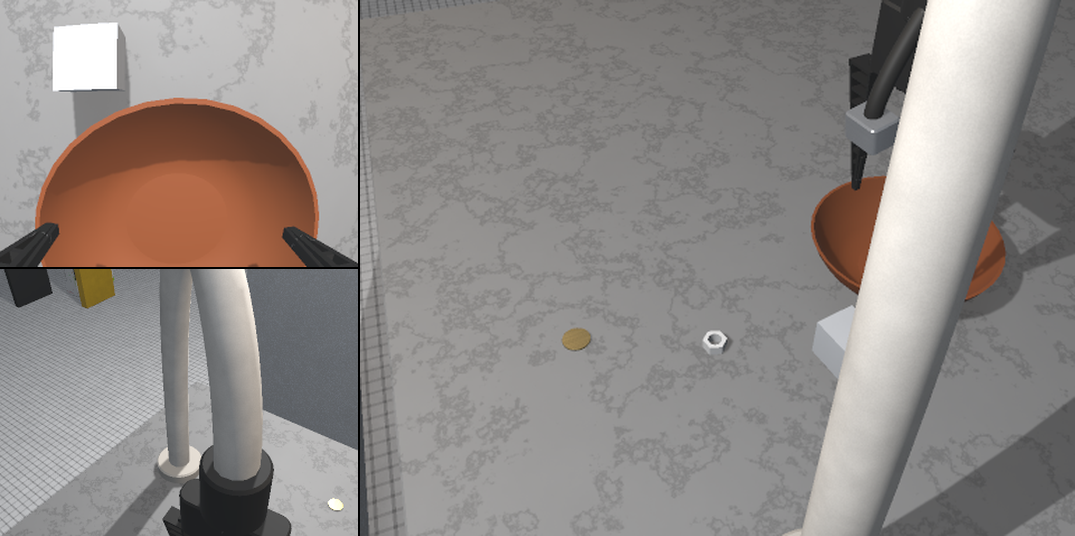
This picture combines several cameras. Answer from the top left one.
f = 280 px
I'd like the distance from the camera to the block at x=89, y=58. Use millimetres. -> 148 mm
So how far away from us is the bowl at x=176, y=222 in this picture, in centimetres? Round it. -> 20 cm
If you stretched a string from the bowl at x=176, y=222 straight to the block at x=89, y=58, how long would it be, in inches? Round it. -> 5 in
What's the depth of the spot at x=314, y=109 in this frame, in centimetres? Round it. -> 20 cm
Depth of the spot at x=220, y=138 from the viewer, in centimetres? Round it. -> 18 cm
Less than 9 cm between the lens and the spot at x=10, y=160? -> no
